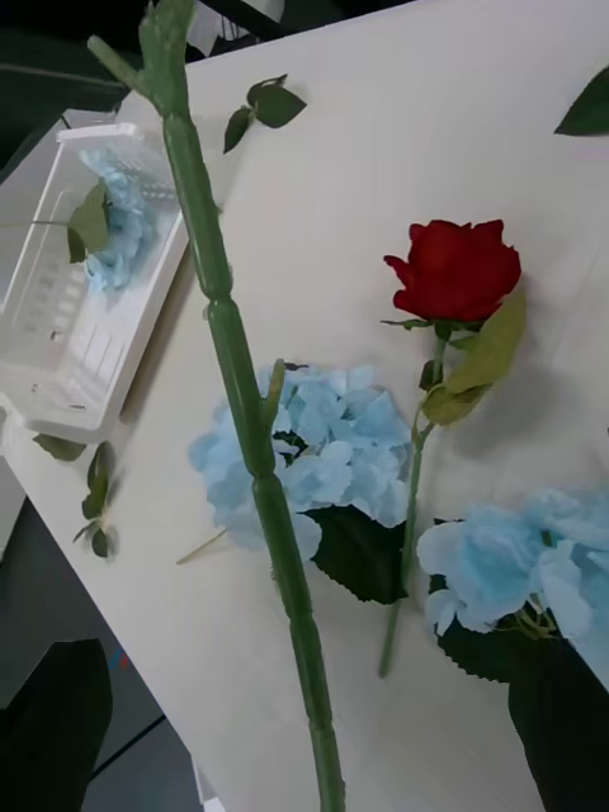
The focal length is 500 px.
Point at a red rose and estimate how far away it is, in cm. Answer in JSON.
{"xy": [443, 269], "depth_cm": 30.8}
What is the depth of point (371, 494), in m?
0.34
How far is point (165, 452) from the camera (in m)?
0.57
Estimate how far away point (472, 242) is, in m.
0.30
